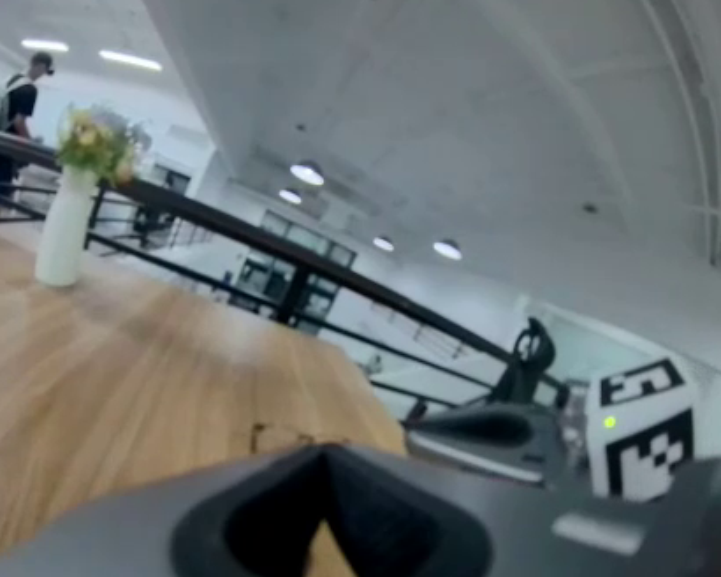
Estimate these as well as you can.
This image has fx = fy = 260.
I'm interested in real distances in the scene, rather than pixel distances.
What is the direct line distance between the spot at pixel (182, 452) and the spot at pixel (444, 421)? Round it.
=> 27 centimetres
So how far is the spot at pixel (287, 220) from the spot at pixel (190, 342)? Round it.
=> 685 centimetres
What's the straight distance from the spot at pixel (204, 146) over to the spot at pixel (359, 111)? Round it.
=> 280 centimetres
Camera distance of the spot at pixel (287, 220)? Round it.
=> 681 centimetres
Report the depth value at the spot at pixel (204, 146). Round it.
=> 401 centimetres
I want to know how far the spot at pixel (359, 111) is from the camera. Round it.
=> 352 centimetres
